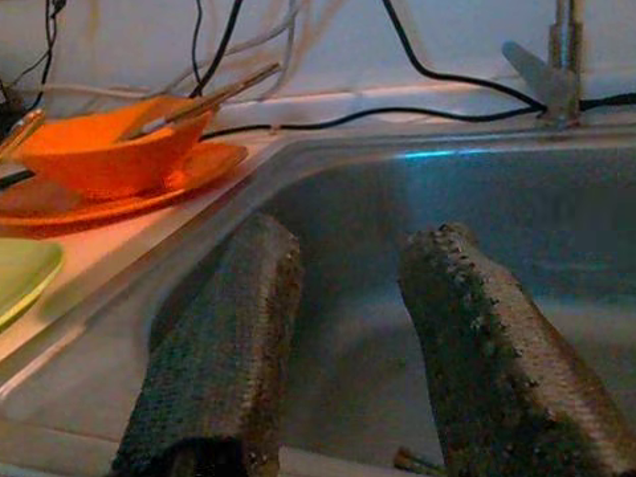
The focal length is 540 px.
Input: how far away is the spot at <343, 337> from the camera in this shot
Output: 49.7 centimetres
Input: Guess how far the spot at <590, 199> is from the lens.
Output: 44.6 centimetres
Input: Let me know the depth of the spot at <439, 252>.
Output: 8.8 centimetres
Input: Could you check which is nearer to the camera, the spot at <339, 192> or the spot at <23, 444>?
Output: The spot at <23, 444>
